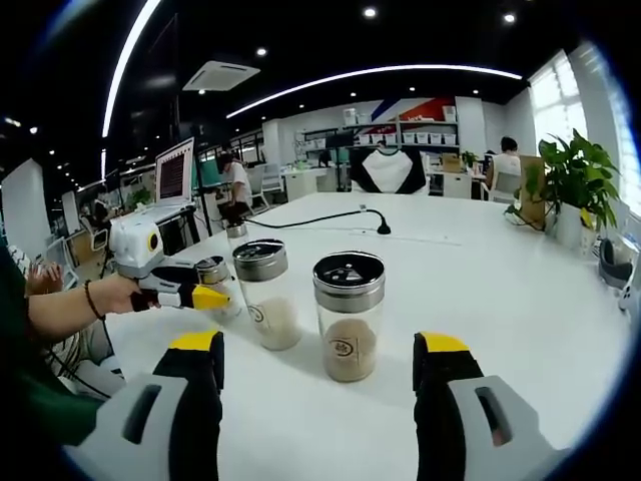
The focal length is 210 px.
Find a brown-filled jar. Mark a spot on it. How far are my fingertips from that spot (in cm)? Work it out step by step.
Where the fingertips would meet: at (336, 326), depth ≈ 12.8 cm
Brown-filled jar: at (349, 316), depth ≈ 14.0 cm
Ahead = object depth - fingertip depth = 14.0 - 12.8 = 1.2 cm
Right of the fingertips ≈ 1.0 cm
Down from the fingertips ≈ -0.2 cm
Total distance = √(ahead² + right² + down²) = √(1.2² + 1.0² + (-0.2)²) = 1.6 cm
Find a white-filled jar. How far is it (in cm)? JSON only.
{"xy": [265, 294], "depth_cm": 19.2}
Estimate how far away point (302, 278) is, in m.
0.37
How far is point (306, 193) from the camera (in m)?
3.50
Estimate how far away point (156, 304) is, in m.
0.21
